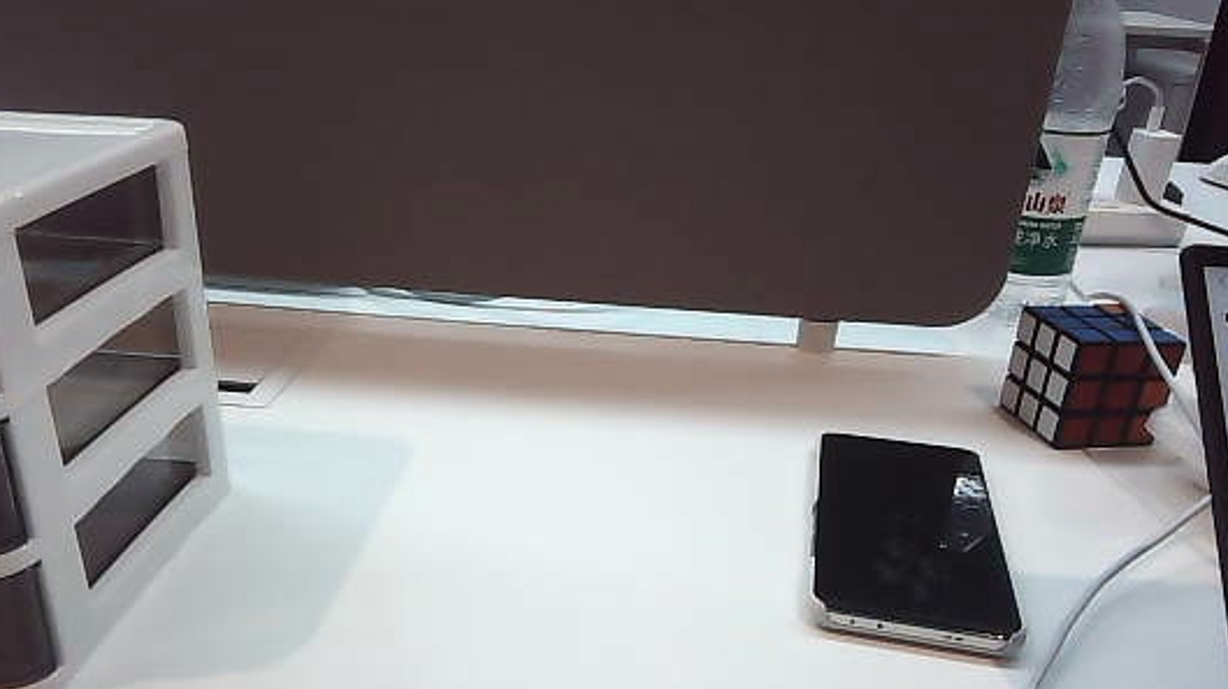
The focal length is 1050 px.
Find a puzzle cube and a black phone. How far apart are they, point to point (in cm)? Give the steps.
Puzzle cube: at (1089, 372), depth ≈ 53.0 cm
Black phone: at (913, 539), depth ≈ 44.8 cm
Difference across the image ≈ 14.0 cm
Depth difference = 53.0 - 44.8 = 8.2 cm
Distance = sqrt(difference across the image^2 + depth difference^2) = sqrt(14.0^2 + 8.2^2) = 16.2 cm
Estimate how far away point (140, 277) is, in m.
0.39
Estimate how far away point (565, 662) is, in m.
0.38
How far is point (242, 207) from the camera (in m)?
0.65
